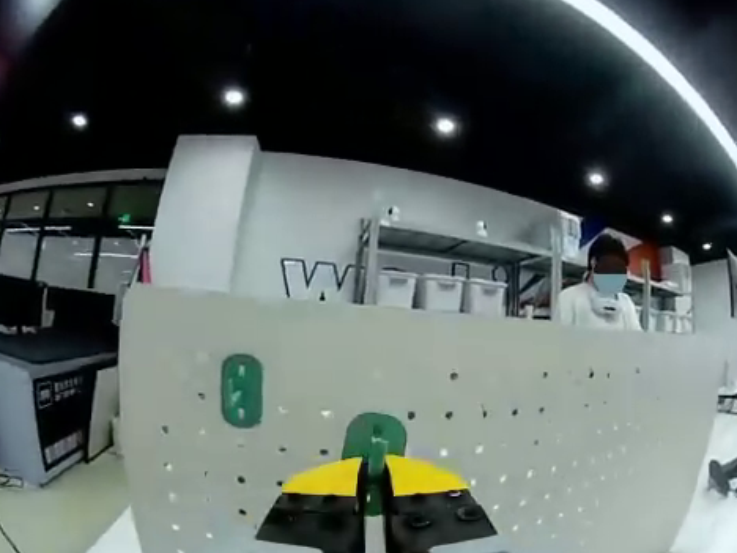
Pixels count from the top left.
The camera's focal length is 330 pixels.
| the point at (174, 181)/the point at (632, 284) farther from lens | point at (632, 284) |
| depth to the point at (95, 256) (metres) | 2.64 |
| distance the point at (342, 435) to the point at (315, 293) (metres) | 2.44 |
